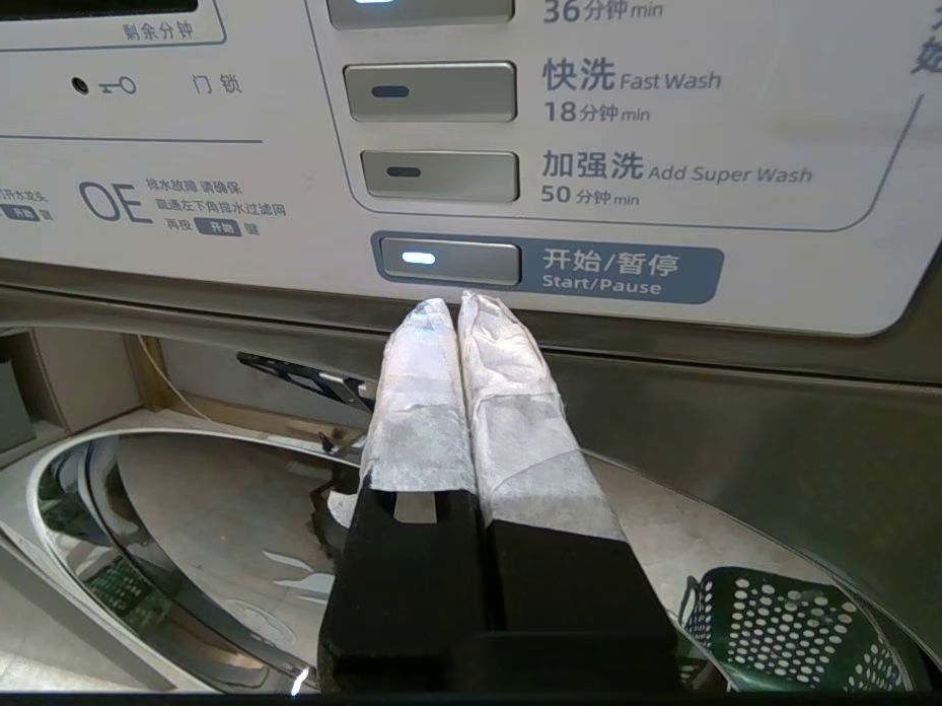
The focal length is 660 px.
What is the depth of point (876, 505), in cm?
15.5
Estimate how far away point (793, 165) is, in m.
0.105
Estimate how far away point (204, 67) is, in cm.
12.1
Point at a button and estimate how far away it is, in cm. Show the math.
Location: (459, 90)
Edge pixels: (347, 91), (514, 91)
Size in the image = 514 - 347 = 167 px
True size ≈ 2.9 cm
Depth = focal length * true size / size in the image = 660 * 2.9 / 167 = 11.5 cm
